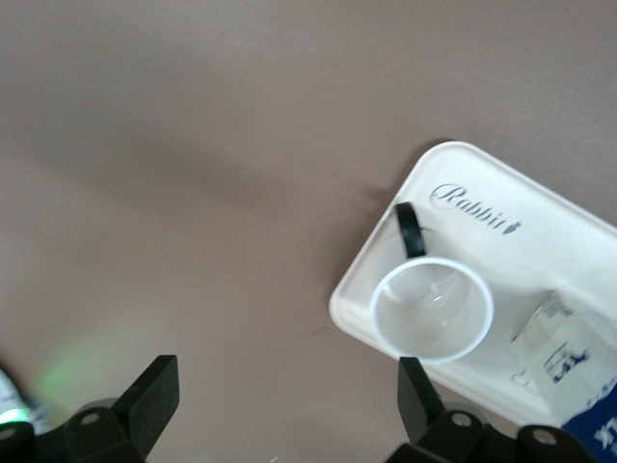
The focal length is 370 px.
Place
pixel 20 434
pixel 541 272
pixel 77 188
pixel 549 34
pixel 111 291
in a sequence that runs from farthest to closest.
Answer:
1. pixel 111 291
2. pixel 77 188
3. pixel 541 272
4. pixel 549 34
5. pixel 20 434

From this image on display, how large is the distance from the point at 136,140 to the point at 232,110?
0.11 meters

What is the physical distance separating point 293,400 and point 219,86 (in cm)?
36.3

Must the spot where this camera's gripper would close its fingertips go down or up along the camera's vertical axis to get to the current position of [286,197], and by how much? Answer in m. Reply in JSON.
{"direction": "up", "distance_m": 0.100}

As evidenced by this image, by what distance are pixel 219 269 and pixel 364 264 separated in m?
0.16

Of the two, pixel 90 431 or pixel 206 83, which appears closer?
pixel 90 431

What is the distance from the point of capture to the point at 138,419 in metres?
0.12

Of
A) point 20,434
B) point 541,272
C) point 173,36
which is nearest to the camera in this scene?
point 20,434

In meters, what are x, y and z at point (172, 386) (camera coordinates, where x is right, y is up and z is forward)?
(-0.055, -0.060, 0.147)

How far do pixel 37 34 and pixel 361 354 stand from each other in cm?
45.6

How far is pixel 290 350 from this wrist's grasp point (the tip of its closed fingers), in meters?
0.28

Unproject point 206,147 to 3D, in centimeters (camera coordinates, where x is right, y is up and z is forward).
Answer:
(-10.2, 8.6, 36.4)

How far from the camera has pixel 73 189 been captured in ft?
1.31

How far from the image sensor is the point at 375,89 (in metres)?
0.33

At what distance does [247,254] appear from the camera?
1.301ft

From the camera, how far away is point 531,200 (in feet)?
1.10

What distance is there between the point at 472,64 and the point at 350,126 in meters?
0.11

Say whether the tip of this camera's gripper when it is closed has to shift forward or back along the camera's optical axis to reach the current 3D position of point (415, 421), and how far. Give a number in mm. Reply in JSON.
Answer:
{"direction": "back", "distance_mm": 42}

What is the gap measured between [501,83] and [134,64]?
0.33 meters

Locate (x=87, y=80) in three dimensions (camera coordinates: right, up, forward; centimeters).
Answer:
(-21.7, 14.9, 35.7)

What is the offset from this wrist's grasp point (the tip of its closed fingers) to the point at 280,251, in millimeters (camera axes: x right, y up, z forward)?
(-23, 46, 226)

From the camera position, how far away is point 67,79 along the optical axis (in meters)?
0.36

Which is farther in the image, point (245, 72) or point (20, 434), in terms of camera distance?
point (245, 72)

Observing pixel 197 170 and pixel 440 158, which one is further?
pixel 197 170

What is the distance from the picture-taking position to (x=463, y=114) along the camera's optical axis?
32.4 cm

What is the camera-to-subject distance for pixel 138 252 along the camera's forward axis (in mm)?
414

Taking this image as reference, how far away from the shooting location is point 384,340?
0.31 meters
